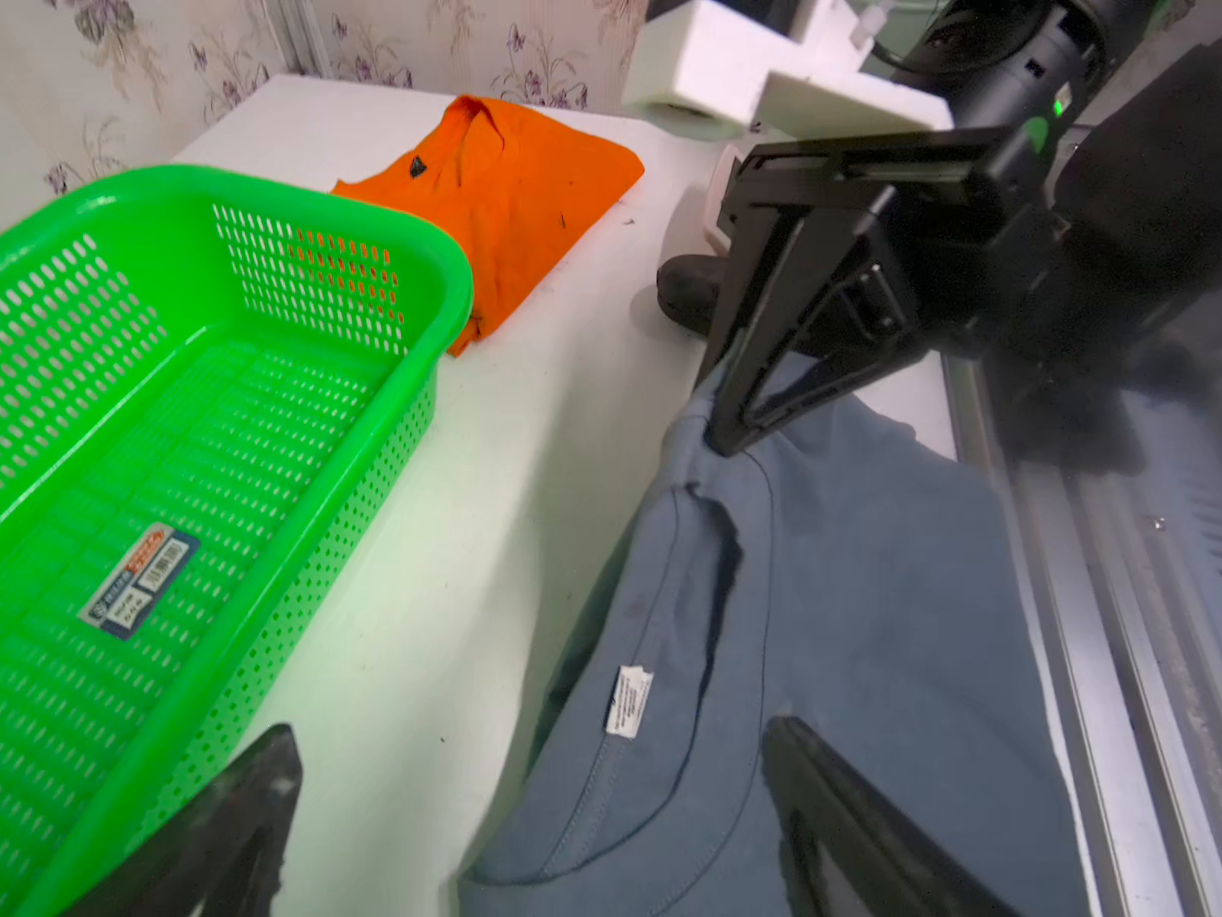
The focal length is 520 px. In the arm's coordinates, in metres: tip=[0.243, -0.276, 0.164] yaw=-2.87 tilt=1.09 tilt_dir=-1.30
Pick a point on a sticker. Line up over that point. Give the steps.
Sticker: at (117, 609)
Going straight down, the gripper lands at: (538, 800)
Gap right in the image: about -0.218 m
Gap up in the image: about 0.081 m
Image right, in the arm's axes = (cos(yaw), sin(yaw)) = (cos(-2.87), sin(-2.87)) = (-0.963, -0.268)
Image up, in the arm's axes = (-sin(yaw), cos(yaw)) = (0.268, -0.963)
Move = gap right * image right + gap up * image up = -0.218 * (-0.963, -0.268) + 0.081 * (0.268, -0.963) = (0.232, -0.020) m
New position = tip + move = (0.243, -0.276) + (0.232, -0.020) = (0.475, -0.296) m
Length of the move = sqrt(0.232^2 + (-0.020)^2) = 0.233 m
Lined up to begin with (within 0.02 m)? 0.233 >= 0.02, so no
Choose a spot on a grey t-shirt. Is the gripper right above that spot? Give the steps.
Grey t-shirt: at (809, 584)
Going straight down, the gripper lands at: (538, 800)
Gap right in the image: about 0.138 m
Gap up in the image: about 0.087 m
Image right, in the arm's axes = (cos(yaw), sin(yaw)) = (cos(-2.87), sin(-2.87)) = (-0.963, -0.268)
Image up, in the arm's axes = (-sin(yaw), cos(yaw)) = (0.268, -0.963)
Move = gap right * image right + gap up * image up = 0.138 * (-0.963, -0.268) + 0.087 * (0.268, -0.963) = (-0.110, -0.121) m
New position = tip + move = (0.243, -0.276) + (-0.110, -0.121) = (0.133, -0.397) m
Length of the move = sqrt((-0.110)^2 + (-0.121)^2) = 0.164 m
Lined up (within 0.02 m)? 0.164 >= 0.02, so no
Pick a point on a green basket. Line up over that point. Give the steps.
Green basket: at (173, 358)
Going straight down, the gripper lands at: (538, 800)
Gap right in the image: about -0.251 m
Gap up in the image: about 0.243 m
Image right, in the arm's axes = (cos(yaw), sin(yaw)) = (cos(-2.87), sin(-2.87)) = (-0.963, -0.268)
Image up, in the arm's axes = (-sin(yaw), cos(yaw)) = (0.268, -0.963)
Move = gap right * image right + gap up * image up = -0.251 * (-0.963, -0.268) + 0.243 * (0.268, -0.963) = (0.307, -0.167) m
New position = tip + move = (0.243, -0.276) + (0.307, -0.167) = (0.550, -0.443) m
Length of the move = sqrt(0.307^2 + (-0.167)^2) = 0.349 m
Lined up to begin with (within 0.02 m)? 0.349 >= 0.02, so no
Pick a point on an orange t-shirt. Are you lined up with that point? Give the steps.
Orange t-shirt: at (509, 179)
Going straight down, the gripper lands at: (538, 800)
Gap right in the image: about -0.024 m
Gap up in the image: about 0.429 m
Image right, in the arm's axes = (cos(yaw), sin(yaw)) = (cos(-2.87), sin(-2.87)) = (-0.963, -0.268)
Image up, in the arm's axes = (-sin(yaw), cos(yaw)) = (0.268, -0.963)
Move = gap right * image right + gap up * image up = -0.024 * (-0.963, -0.268) + 0.429 * (0.268, -0.963) = (0.138, -0.407) m
New position = tip + move = (0.243, -0.276) + (0.138, -0.407) = (0.381, -0.683) m
Length of the move = sqrt(0.138^2 + (-0.407)^2) = 0.430 m
Lined up (within 0.02 m)? 0.430 >= 0.02, so no
